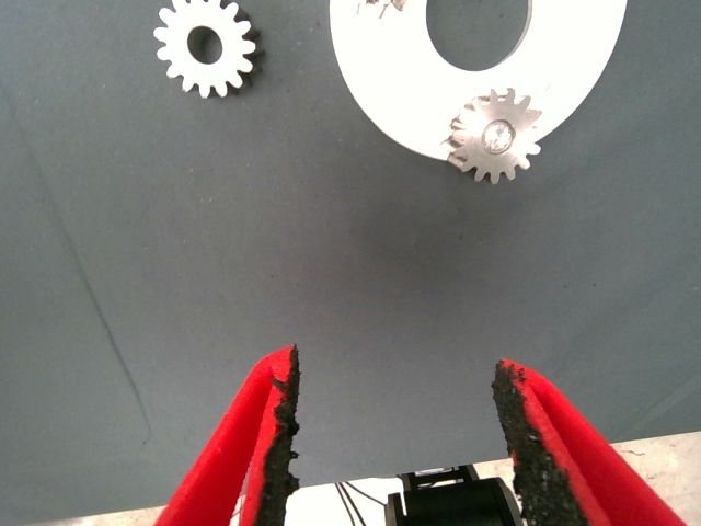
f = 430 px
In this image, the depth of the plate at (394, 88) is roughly 8 inches.
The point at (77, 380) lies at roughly 11 inches from the camera.
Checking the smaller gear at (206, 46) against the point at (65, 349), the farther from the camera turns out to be the point at (65, 349).
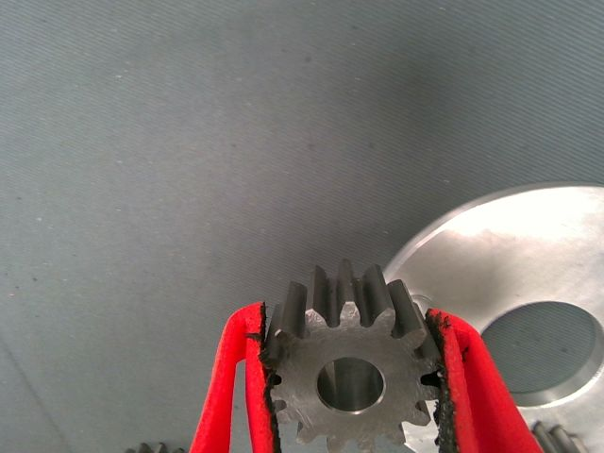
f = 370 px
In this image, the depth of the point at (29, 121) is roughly 5 inches.
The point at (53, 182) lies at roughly 6 inches from the camera.
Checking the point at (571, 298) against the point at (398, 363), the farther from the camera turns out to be the point at (571, 298).
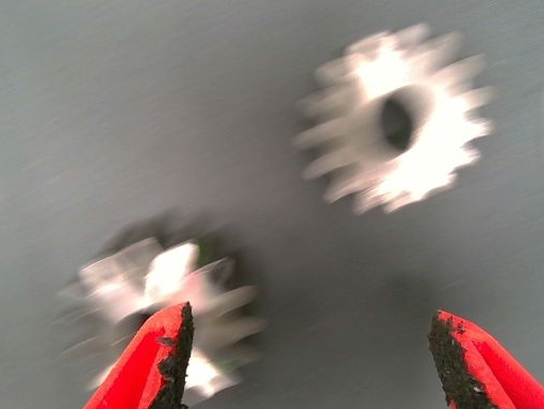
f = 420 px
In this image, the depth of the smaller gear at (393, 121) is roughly 5 inches.
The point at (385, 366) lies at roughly 6 inches from the camera.
